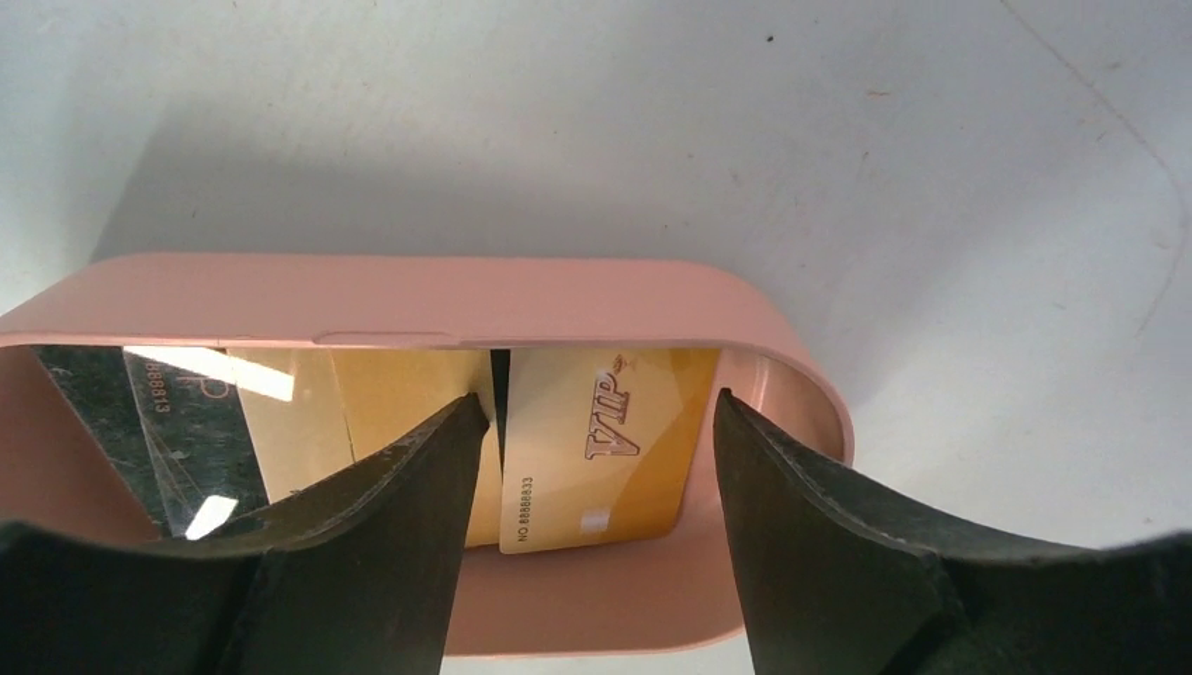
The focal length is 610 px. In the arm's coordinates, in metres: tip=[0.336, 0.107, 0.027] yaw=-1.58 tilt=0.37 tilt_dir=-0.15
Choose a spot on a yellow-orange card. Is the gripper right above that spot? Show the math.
Yellow-orange card: pixel (606, 404)
Spot straight below the gripper: (594, 404)
Error right in the picture ~ 0.003 m
Error up in the picture ~ -0.001 m
Picture right, in the arm's axes = (cos(yaw), sin(yaw)) = (cos(-1.58), sin(-1.58)) = (-0.009, -1.000)
Picture up, in the arm's axes = (-sin(yaw), cos(yaw)) = (1.000, -0.009)
Move = error right * picture right + error up * picture up = 0.003 * (-0.009, -1.000) + (-0.001) * (1.000, -0.009) = (-0.001, -0.003) m
Goal = tip + move = (0.336, 0.107) + (-0.001, -0.003) = (0.335, 0.104) m
Length of the move = sqrt((-0.001)**2 + (-0.003)**2) = 0.003 m
Lined up (within 0.02 m)? 0.003 < 0.02, so yes
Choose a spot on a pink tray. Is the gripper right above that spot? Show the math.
Pink tray: pixel (638, 596)
Spot straight below the gripper: (594, 404)
Error right in the picture ~ 0.013 m
Error up in the picture ~ -0.064 m
Picture right, in the arm's axes = (cos(yaw), sin(yaw)) = (cos(-1.58), sin(-1.58)) = (-0.009, -1.000)
Picture up, in the arm's axes = (-sin(yaw), cos(yaw)) = (1.000, -0.009)
Move = error right * picture right + error up * picture up = 0.013 * (-0.009, -1.000) + (-0.064) * (1.000, -0.009) = (-0.064, -0.012) m
Goal = tip + move = (0.336, 0.107) + (-0.064, -0.012) = (0.272, 0.095) m
Length of the move = sqrt((-0.064)**2 + (-0.012)**2) = 0.065 m
Lined up (within 0.02 m)? 0.065 >= 0.02, so no
